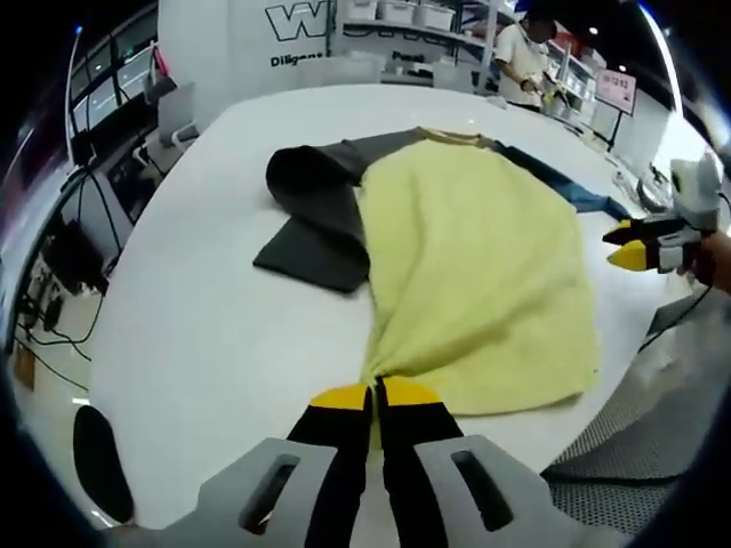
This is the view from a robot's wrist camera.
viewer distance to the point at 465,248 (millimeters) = 149
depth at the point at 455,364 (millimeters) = 120
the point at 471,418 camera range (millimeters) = 109
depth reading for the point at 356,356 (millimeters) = 134
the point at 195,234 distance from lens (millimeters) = 154
